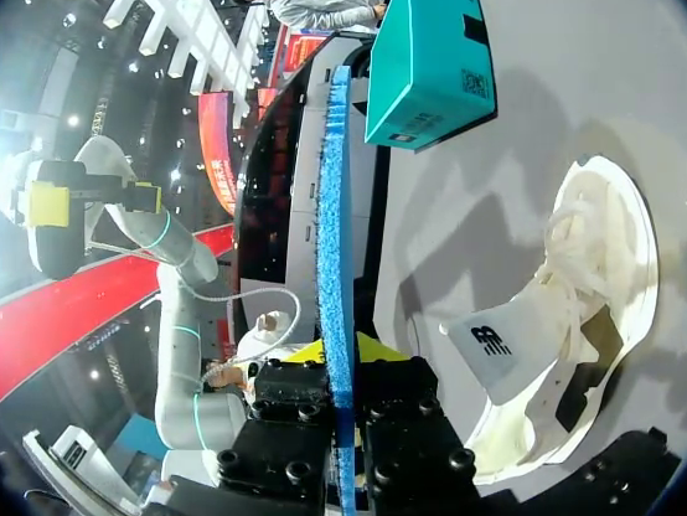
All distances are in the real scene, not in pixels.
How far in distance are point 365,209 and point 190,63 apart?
515.7 centimetres

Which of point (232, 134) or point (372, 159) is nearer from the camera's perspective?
point (372, 159)

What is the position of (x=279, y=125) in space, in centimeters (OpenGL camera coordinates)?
(-66.4, 135.0, -240.7)

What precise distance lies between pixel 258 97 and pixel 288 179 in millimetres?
3304

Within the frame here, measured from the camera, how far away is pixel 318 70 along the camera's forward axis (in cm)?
227.8

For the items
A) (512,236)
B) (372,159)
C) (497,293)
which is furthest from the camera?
(372,159)

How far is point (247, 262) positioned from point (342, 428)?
112.25 inches

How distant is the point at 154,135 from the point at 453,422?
18.718 feet

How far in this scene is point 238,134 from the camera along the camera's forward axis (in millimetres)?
4389

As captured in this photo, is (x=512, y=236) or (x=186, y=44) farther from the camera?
(x=186, y=44)

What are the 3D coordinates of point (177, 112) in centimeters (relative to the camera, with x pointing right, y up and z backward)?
(-341.8, 290.3, -397.4)

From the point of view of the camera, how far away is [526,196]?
257 millimetres

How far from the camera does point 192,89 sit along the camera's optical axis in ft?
13.251

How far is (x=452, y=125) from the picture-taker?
15.77 inches

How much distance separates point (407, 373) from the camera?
0.078 m

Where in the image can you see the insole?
(334, 238)

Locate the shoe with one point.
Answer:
(576,314)

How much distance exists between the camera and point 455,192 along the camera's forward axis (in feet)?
1.447

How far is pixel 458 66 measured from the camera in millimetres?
274
